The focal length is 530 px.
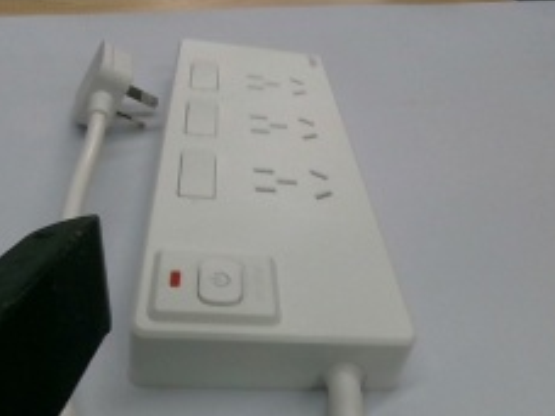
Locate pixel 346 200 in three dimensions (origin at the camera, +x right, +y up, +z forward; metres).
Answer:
(0.028, 0.003, 0.212)

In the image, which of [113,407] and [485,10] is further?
[485,10]

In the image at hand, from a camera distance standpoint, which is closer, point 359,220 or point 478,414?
point 478,414

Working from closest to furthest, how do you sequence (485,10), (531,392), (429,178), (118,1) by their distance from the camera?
(531,392)
(429,178)
(118,1)
(485,10)

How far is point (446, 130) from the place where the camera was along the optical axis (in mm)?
328

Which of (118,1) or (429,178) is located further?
(118,1)

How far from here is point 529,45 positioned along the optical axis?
0.49 m

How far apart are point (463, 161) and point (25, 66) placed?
0.845 feet

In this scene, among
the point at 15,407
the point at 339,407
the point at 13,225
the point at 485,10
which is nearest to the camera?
the point at 15,407

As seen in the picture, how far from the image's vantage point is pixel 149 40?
36.1cm

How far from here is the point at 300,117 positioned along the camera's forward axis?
25.9 cm

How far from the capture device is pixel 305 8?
0.46m

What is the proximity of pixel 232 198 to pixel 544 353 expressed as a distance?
0.13 meters

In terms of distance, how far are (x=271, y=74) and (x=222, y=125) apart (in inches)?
2.57

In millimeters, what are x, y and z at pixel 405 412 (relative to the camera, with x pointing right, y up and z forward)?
(41, -65, 168)

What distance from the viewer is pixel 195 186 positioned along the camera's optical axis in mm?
202

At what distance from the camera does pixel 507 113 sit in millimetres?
365

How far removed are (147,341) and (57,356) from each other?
2.90 inches

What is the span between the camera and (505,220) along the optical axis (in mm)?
261

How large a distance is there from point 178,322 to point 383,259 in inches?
3.02

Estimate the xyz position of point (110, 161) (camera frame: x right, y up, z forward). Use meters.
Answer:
(-0.078, 0.022, 0.248)

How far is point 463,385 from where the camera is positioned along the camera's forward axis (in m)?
0.18

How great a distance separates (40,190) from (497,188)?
0.23 meters
